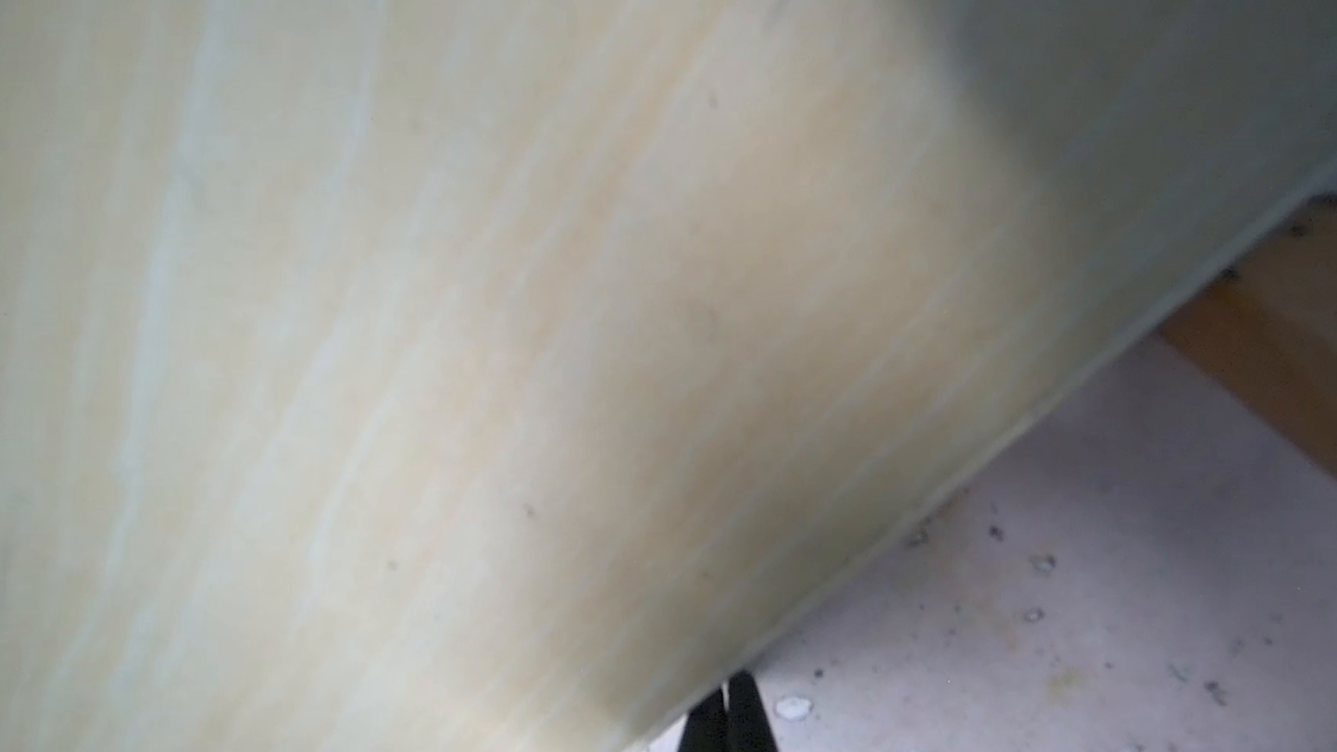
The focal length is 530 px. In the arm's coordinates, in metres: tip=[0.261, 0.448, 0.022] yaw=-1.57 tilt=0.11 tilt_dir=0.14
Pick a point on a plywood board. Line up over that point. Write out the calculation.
Plywood board: at (522, 267)
Going straight down, the gripper lands at: (717, 696)
Error right in the image ≈ -0.023 m
Error up in the image ≈ 0.072 m
Image right, in the arm's axes = (cos(yaw), sin(yaw)) = (cos(-1.57), sin(-1.57)) = (0.001, -1.000)
Image up, in the arm's axes = (-sin(yaw), cos(yaw)) = (1.000, 0.001)
Move = error right × image right + error up × image up = -0.023 × (0.001, -1.000) + 0.072 × (1.000, 0.001) = (0.072, 0.023) m
New position = tip + move = (0.261, 0.448) + (0.072, 0.023) = (0.333, 0.471) m
Length of the move = √(0.072² + 0.023²) = 0.076 m
Already lined up (within 0.02 m)? 0.076 ≥ 0.02, so no
